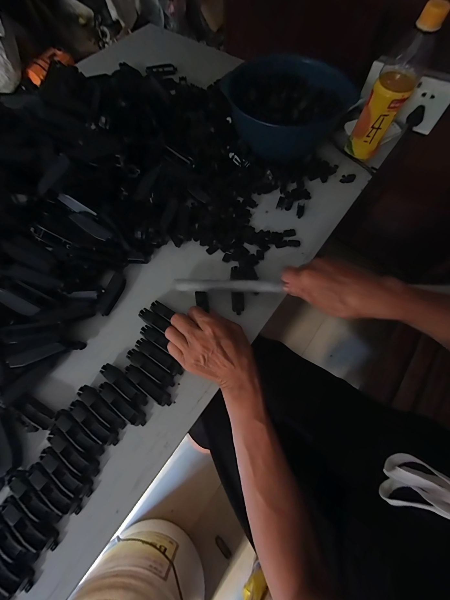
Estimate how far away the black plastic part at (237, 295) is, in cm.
38.0
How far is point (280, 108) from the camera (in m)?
0.42
